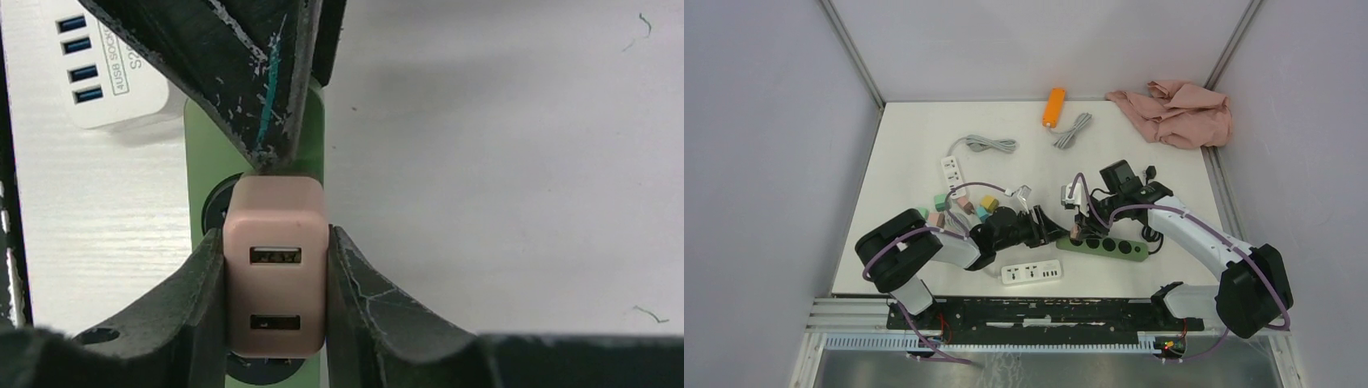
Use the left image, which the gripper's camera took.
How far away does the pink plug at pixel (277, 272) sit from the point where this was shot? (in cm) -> 12.2 cm.
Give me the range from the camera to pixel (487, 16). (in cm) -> The camera is 24.1 cm from pixel (487, 16).
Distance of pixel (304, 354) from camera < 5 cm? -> No.
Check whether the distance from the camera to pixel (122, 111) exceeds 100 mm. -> Yes.
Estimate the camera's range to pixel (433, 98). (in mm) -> Somewhere near 244 mm.
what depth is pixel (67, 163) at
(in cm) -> Around 24.0 cm.
